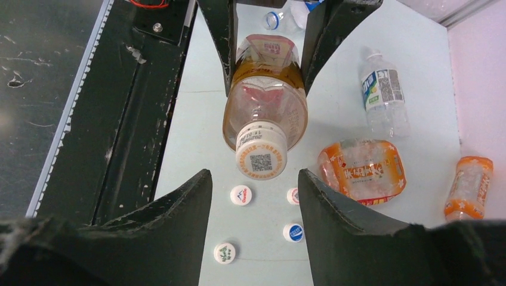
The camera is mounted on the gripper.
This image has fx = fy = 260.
Query: As seen from the camera, a string stretched from the cap at pixel (224, 249) to the gripper would run in which direction, left or right?
Result: right
Query: If this were one lens of a stereo pair, which would show the larger disparity between left and right images: the cap at pixel (224, 249) or the printed code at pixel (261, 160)?
Result: the printed code
